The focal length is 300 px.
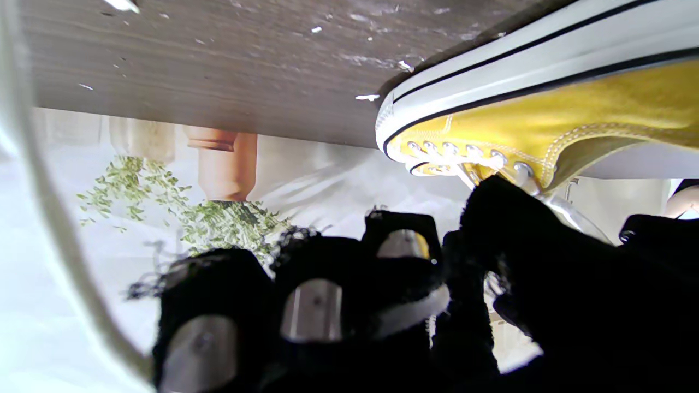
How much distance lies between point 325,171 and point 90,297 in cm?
37.4

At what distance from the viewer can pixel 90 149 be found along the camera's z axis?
380mm

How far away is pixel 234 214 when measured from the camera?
0.47 m

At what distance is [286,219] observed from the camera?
50.6 centimetres

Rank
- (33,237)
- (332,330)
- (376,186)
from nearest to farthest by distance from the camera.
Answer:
(332,330) → (33,237) → (376,186)

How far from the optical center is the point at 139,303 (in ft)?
1.36

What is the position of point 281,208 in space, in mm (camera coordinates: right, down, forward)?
(-110, 11, 501)

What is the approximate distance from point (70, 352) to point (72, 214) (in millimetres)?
179

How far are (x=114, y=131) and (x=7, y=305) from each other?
24.3 cm

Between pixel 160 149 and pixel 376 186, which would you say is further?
pixel 376 186

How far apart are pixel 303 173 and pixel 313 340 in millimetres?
453

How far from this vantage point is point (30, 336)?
358mm

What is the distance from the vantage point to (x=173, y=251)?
43.3cm

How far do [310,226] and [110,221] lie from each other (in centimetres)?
28.5

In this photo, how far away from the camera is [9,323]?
34.8 cm

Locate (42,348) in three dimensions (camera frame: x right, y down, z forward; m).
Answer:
(-0.380, 0.184, 0.364)

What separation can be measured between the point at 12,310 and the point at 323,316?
1.640 ft

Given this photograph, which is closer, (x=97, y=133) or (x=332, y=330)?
(x=332, y=330)

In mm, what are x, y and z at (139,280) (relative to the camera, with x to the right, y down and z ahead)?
(-290, 111, 414)

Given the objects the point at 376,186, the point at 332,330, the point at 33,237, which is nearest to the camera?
the point at 332,330

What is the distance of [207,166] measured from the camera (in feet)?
1.45

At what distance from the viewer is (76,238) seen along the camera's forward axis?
0.38 meters

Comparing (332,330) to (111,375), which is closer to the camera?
(332,330)
